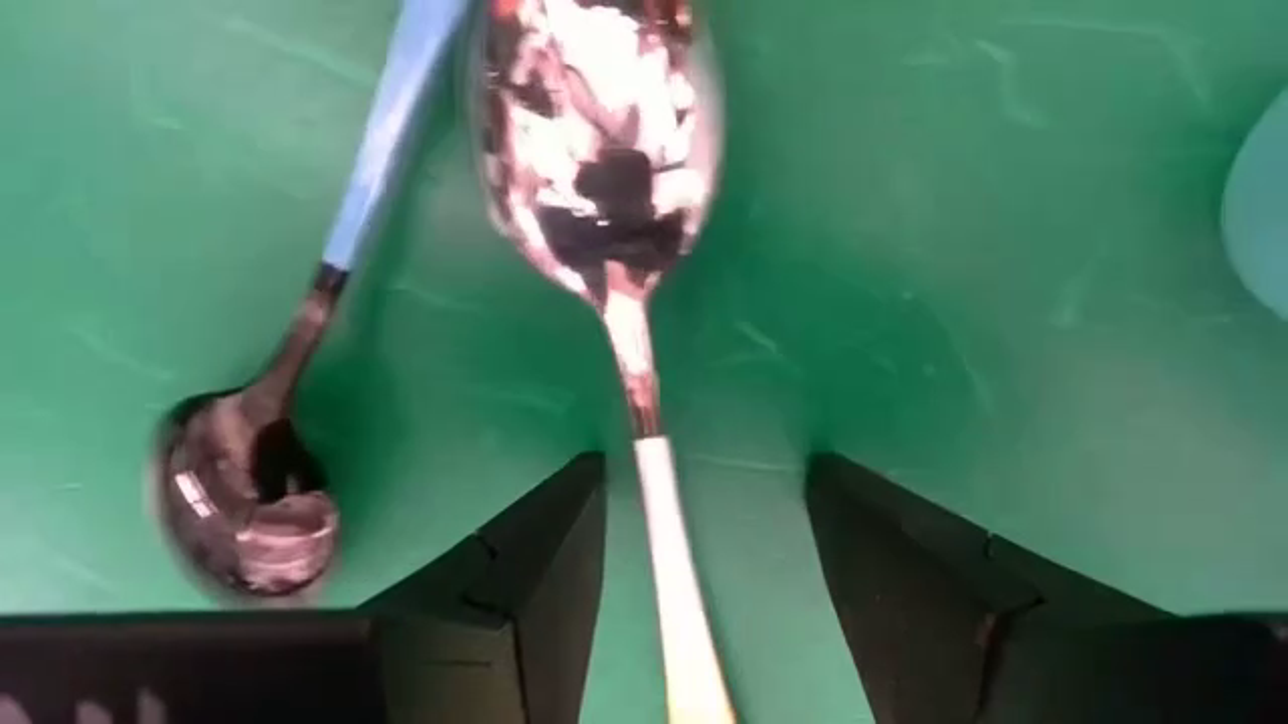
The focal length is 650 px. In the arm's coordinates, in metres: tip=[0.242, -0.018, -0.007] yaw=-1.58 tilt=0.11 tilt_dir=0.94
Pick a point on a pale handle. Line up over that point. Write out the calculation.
Pale handle: at (687, 606)
Going straight down, the gripper lands at: (710, 481)
Offset right in the picture ≈ -0.004 m
Offset up in the picture ≈ -0.019 m
Picture right, in the arm's axes = (cos(yaw), sin(yaw)) = (cos(-1.58), sin(-1.58)) = (-0.009, -1.000)
Picture up, in the arm's axes = (-sin(yaw), cos(yaw)) = (1.000, -0.009)
Move = offset right × picture right + offset up × picture up = -0.004 × (-0.009, -1.000) + (-0.019) × (1.000, -0.009) = (-0.019, 0.004) m
Target = tip + move = (0.242, -0.018) + (-0.019, 0.004) = (0.223, -0.014) m
Length of the move = √((-0.019)² + 0.004²) = 0.019 m
Lined up before the move (within 0.02 m)? 0.019 < 0.02, so yes
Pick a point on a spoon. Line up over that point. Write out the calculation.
Spoon: at (596, 101)
Going straight down, the gripper lands at: (710, 481)
Offset right in the picture ≈ -0.016 m
Offset up in the picture ≈ 0.059 m
Picture right, in the arm's axes = (cos(yaw), sin(yaw)) = (cos(-1.58), sin(-1.58)) = (-0.009, -1.000)
Picture up, in the arm's axes = (-sin(yaw), cos(yaw)) = (1.000, -0.009)
Move = offset right × picture right + offset up × picture up = -0.016 × (-0.009, -1.000) + 0.059 × (1.000, -0.009) = (0.059, 0.015) m
Target = tip + move = (0.242, -0.018) + (0.059, 0.015) = (0.301, -0.003) m
Length of the move = √(0.059² + 0.015²) = 0.061 m
Lined up before the move (within 0.02 m)? 0.061 ≥ 0.02, so no
